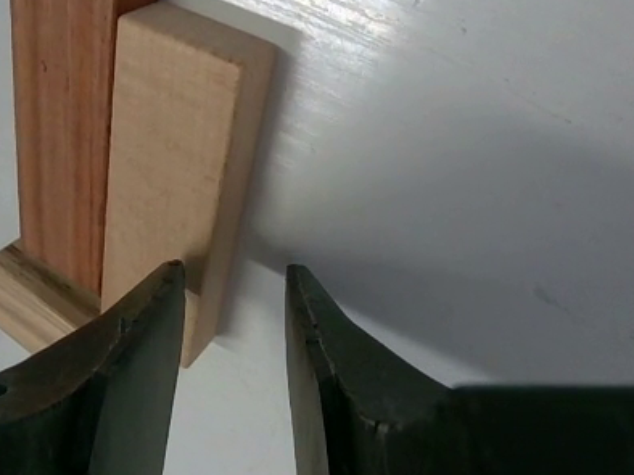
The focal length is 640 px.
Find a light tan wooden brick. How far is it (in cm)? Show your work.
Location: (179, 153)
Edge pixels: (108, 170), (244, 199)
Size in the image = √((244 − 108)² + (199 − 170)²) = 139 px
True size ≈ 3.2 cm
Depth = focal length × true size ÷ size in the image = 640 × 3.2 ÷ 139 = 14.7 cm
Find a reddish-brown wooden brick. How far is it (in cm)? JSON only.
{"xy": [63, 105], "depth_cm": 14.5}
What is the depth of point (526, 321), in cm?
13.0
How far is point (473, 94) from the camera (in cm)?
11.4
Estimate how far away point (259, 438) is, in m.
0.192
